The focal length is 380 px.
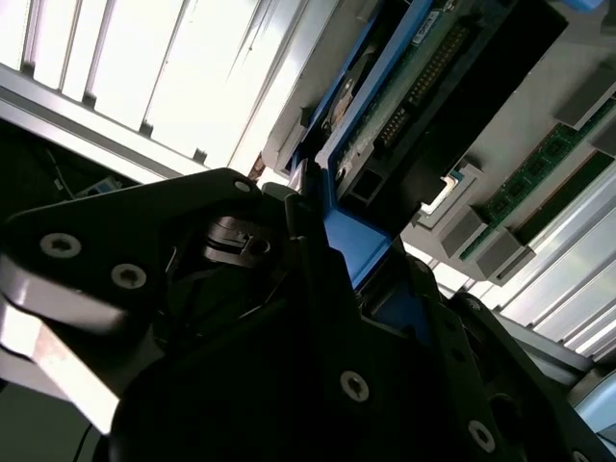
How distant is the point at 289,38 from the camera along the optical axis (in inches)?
9.12

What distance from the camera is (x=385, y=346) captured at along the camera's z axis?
8.5 cm

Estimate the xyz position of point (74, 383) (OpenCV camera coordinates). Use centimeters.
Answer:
(-3.9, 2.6, 6.3)

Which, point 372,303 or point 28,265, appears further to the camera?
point 372,303

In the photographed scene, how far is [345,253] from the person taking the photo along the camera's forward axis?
0.410 feet

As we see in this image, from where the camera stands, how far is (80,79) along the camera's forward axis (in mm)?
245

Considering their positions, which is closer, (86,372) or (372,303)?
(86,372)

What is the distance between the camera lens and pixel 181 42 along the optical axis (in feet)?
0.768

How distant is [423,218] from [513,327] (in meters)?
0.160

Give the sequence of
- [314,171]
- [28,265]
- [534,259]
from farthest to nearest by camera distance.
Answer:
1. [534,259]
2. [314,171]
3. [28,265]

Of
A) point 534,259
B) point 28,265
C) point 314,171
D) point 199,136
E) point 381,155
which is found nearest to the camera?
point 28,265

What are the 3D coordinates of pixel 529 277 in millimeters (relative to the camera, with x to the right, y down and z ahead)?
(186, 41, 316)

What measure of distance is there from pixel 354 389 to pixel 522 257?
0.254 meters

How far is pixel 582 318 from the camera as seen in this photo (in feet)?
1.100

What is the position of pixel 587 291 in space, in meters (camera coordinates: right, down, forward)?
(0.239, 0.053, 0.321)

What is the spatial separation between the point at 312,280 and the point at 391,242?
0.045m

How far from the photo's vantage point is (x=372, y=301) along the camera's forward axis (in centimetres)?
12.8

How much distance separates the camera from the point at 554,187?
26.6 centimetres

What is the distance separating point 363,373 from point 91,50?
26.3cm

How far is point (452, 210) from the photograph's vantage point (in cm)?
26.8

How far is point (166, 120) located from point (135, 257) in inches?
8.41

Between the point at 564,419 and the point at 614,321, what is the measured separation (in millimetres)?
333
